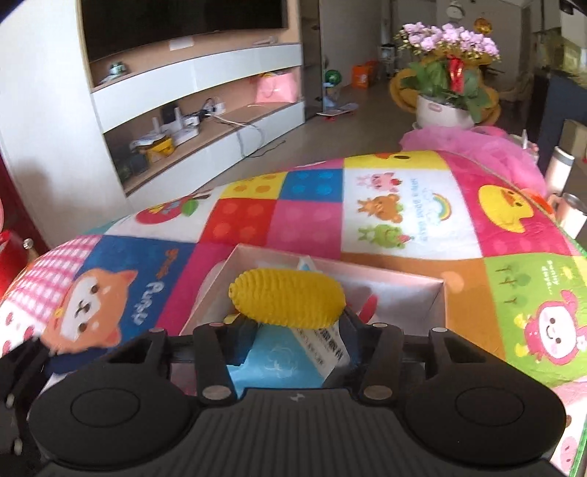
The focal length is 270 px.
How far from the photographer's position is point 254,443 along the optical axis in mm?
42

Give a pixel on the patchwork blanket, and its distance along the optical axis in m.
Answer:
(312,205), 0.399 m

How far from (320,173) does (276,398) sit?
43.4 centimetres

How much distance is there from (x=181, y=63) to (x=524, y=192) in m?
1.482

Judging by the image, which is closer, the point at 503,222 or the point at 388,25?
the point at 503,222

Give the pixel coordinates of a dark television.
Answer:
[176,22]

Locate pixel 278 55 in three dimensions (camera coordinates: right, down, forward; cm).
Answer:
(-13.8, -141.1, 164.2)

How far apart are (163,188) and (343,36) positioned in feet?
10.763

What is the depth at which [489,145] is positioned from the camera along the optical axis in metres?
0.490

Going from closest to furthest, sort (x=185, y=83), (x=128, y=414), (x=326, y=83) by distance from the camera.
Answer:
(x=128, y=414), (x=185, y=83), (x=326, y=83)

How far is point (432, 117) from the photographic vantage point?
84.9 cm

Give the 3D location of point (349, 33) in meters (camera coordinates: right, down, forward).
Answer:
(0.728, -3.029, 2.935)

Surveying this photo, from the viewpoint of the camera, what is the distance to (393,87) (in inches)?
59.03

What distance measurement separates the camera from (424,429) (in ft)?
0.138

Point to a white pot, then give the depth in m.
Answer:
(440, 111), 0.811 m

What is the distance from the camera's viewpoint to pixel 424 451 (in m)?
0.037

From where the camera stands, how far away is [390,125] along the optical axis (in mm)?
2183

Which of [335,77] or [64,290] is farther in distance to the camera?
[335,77]

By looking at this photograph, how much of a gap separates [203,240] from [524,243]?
18.48 inches

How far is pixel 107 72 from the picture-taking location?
849mm
